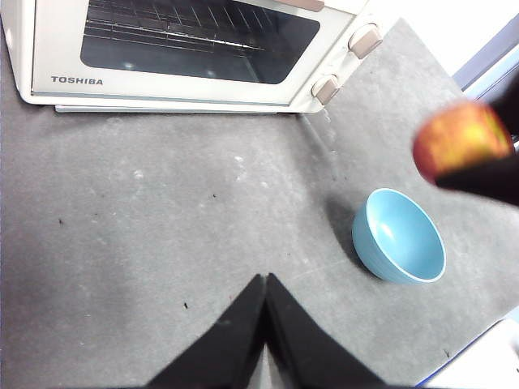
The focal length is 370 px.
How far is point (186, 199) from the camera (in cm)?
37.7
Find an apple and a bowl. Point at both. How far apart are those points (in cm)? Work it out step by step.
Apple: pixel (464, 146), depth: about 20.6 cm
Bowl: pixel (399, 237), depth: about 48.9 cm
Difference in the image plane: about 10.7 cm
Depth difference = 48.9 - 20.6 = 28.3 cm
Total distance = sqrt(difference in the image plane^2 + depth difference^2) = sqrt(10.7^2 + 28.3^2) = 30.3 cm
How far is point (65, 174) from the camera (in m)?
0.328
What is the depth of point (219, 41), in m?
0.494
